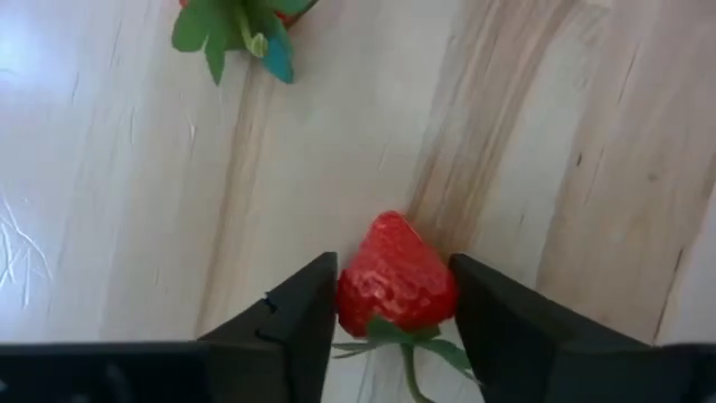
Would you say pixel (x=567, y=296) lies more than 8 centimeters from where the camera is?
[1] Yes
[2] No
1
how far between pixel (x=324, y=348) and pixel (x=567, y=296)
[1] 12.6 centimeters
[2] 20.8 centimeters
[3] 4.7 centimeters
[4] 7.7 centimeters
4
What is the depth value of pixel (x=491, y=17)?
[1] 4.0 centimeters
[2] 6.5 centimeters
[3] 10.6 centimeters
3
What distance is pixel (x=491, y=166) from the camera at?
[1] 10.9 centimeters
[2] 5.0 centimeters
1
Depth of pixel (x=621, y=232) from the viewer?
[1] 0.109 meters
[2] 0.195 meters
1
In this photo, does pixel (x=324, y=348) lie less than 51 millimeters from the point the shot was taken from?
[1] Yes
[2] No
2
